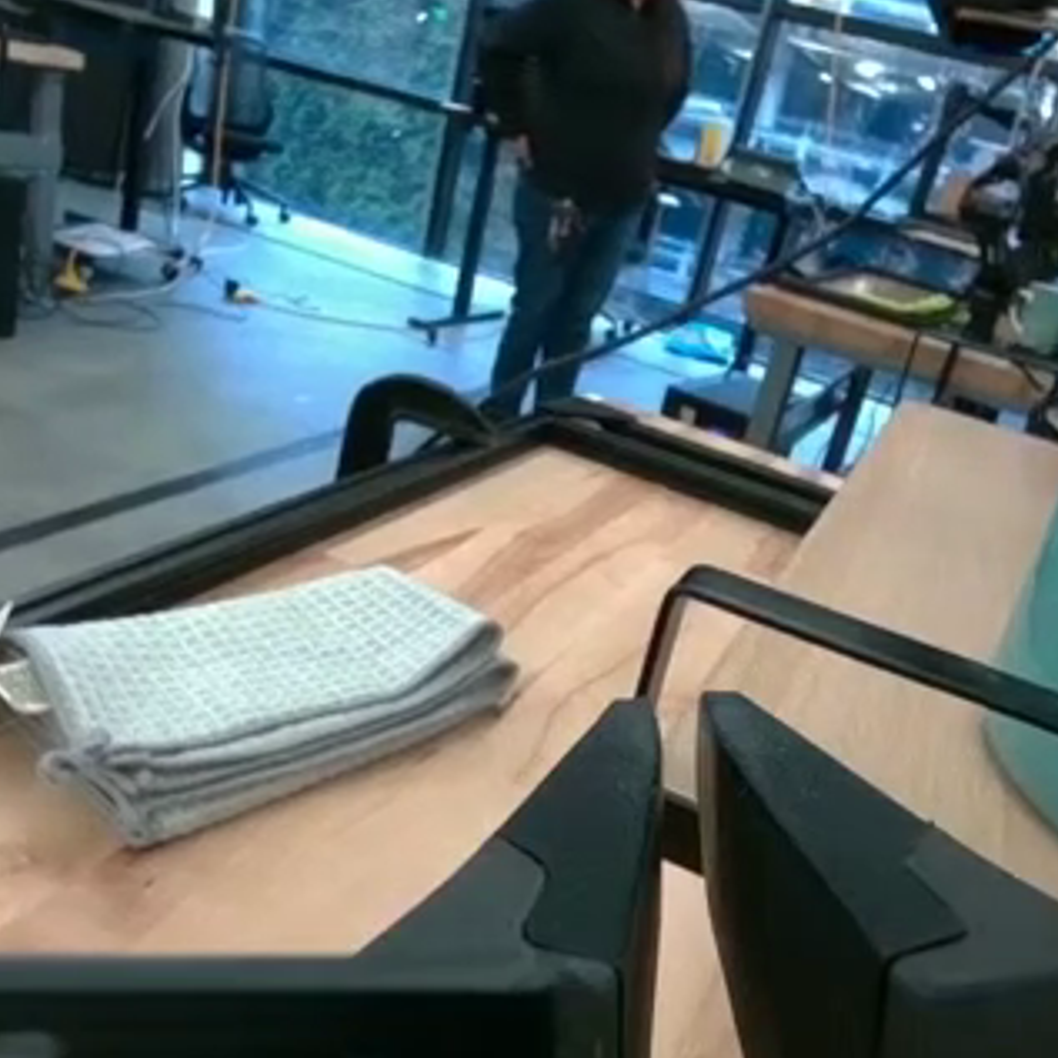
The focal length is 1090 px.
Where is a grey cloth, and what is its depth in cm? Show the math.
Position in the image: (245, 695)
Opposite edges: (43, 745), (507, 663)
Size in the image = √((507 - 43)² + (745 - 663)²) = 471 px
Actual size ≈ 17.8 cm
Distance = focal length · actual size / size in the image = 1090 · 17.8 / 471 = 41.2 cm
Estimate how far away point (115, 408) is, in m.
3.062
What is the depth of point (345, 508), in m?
0.597
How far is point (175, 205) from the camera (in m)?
4.793
